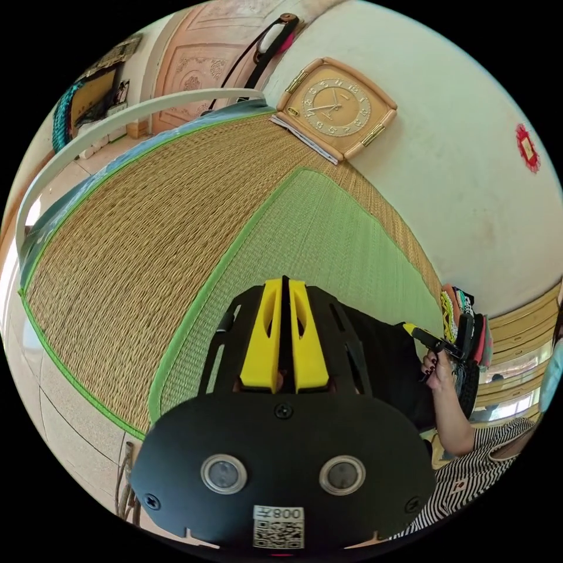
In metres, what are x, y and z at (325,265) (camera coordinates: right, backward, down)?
(0.100, -0.389, -0.052)

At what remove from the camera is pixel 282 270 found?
33.0 centimetres

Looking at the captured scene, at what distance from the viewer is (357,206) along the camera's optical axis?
1.813 ft

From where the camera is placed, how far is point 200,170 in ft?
0.993

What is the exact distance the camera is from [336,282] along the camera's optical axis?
1.291ft

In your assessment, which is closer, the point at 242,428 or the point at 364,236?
the point at 242,428

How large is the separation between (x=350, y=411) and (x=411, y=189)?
3.408ft

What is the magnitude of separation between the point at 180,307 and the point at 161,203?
21.2 centimetres

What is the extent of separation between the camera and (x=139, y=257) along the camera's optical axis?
21.0 cm

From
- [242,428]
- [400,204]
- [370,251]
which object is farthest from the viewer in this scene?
[400,204]

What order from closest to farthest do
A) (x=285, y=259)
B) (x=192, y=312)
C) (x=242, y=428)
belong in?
(x=242, y=428), (x=192, y=312), (x=285, y=259)

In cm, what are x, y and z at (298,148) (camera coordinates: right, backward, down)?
(5.8, -51.9, -54.7)

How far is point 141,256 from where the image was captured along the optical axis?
0.211 m

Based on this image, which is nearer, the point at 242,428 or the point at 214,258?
the point at 242,428

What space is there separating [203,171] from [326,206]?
35.8cm

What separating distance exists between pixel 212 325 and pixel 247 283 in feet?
0.307

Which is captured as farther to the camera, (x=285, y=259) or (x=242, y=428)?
(x=285, y=259)

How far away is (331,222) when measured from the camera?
0.447 metres

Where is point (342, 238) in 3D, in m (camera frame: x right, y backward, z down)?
(0.171, -0.450, -0.139)

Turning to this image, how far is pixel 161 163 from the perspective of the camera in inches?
10.22

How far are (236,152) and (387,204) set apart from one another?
0.802 m

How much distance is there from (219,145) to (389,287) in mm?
709

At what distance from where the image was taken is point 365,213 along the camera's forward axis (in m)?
0.566
